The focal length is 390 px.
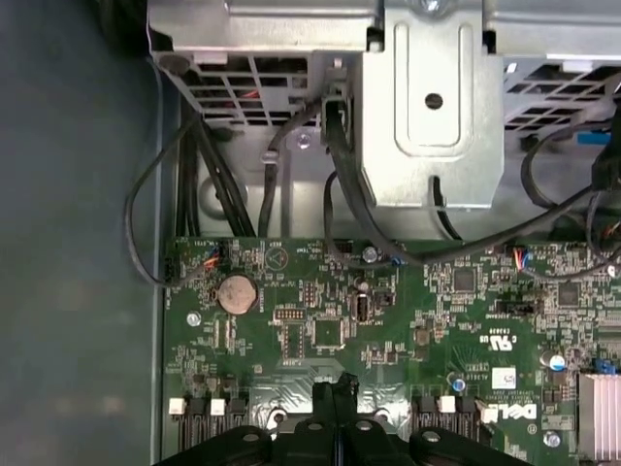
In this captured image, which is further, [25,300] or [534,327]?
[534,327]

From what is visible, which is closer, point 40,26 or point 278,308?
point 40,26

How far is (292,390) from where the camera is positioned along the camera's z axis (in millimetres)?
206

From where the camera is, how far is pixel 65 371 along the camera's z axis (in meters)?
0.125

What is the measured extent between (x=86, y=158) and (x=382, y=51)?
0.362 feet

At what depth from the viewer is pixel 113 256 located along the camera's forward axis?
0.156m

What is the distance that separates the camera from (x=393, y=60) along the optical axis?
12.9cm

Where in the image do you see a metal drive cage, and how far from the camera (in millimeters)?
[427,116], 128 millimeters

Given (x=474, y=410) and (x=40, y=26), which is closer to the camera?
(x=40, y=26)

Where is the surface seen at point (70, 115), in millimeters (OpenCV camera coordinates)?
(-80, -41, 127)

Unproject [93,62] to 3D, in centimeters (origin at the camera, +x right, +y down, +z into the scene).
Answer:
(-7.9, -6.5, 14.0)

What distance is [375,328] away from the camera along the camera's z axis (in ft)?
0.683

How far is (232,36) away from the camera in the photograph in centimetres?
13.0

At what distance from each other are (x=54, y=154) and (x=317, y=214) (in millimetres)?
134

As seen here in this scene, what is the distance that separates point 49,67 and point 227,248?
114 mm

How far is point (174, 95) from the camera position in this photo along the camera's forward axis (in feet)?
0.670

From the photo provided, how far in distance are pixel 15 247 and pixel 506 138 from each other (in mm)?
239

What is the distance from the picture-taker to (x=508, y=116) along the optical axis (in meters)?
0.192
